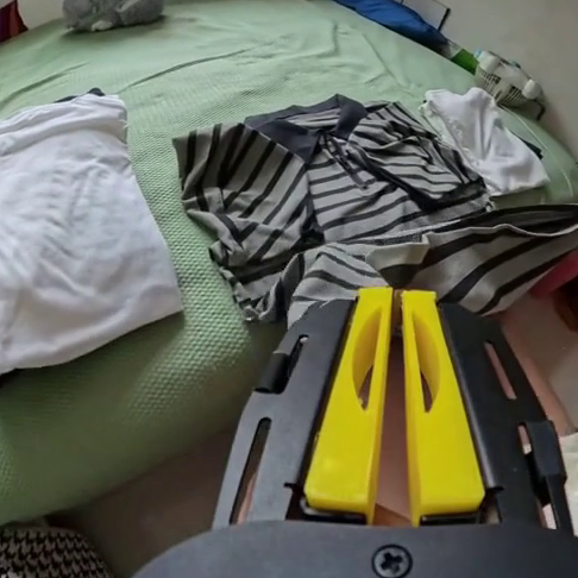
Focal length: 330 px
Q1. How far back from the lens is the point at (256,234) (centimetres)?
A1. 43.4 cm

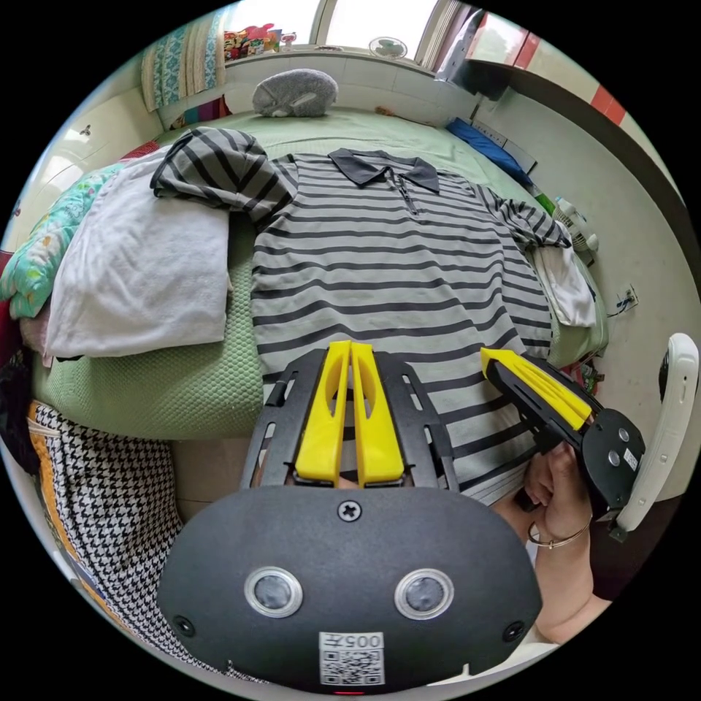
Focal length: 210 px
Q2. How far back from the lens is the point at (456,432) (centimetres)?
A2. 18.8 cm

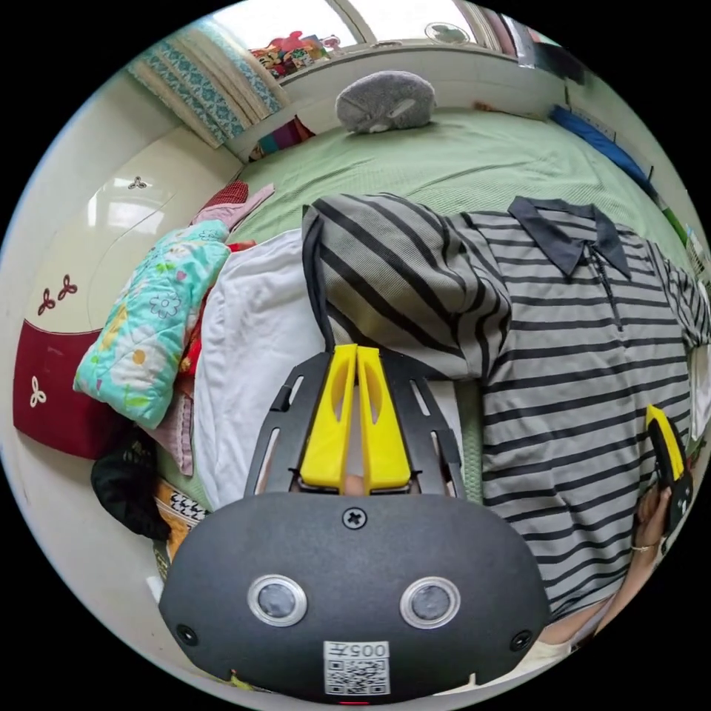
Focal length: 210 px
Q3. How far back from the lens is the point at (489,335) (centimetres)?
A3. 19.1 cm

